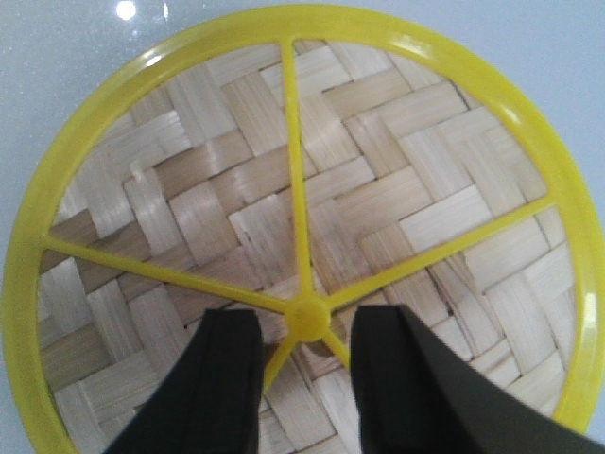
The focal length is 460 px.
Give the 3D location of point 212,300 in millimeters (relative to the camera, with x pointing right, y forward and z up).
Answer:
(-28, 151, -27)

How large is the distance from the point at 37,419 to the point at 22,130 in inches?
4.33

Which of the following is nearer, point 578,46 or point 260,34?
point 260,34

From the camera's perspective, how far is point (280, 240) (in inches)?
5.94

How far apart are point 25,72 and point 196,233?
0.346ft

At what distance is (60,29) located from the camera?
0.191m

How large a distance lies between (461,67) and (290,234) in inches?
3.56

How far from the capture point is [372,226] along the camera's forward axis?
0.154 metres

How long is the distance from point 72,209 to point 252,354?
4.13 inches

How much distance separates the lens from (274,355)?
5.83 inches

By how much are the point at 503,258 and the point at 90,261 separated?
0.142 metres

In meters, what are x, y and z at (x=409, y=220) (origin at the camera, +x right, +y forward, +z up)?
(0.037, 0.155, -0.002)

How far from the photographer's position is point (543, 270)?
0.540 ft

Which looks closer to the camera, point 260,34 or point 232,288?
point 232,288

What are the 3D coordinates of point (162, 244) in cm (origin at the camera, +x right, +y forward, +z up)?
(-4.6, 15.6, -0.9)

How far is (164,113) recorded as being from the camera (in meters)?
0.166

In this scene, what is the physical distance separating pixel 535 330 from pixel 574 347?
0.056ft

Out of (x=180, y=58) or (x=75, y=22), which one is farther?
(x=75, y=22)

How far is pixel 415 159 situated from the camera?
161 millimetres

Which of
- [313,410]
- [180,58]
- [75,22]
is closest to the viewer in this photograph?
[313,410]

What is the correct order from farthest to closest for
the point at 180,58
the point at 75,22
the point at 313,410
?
the point at 75,22 > the point at 180,58 > the point at 313,410

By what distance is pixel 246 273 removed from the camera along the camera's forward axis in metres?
0.150

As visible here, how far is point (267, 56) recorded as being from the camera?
0.556 feet
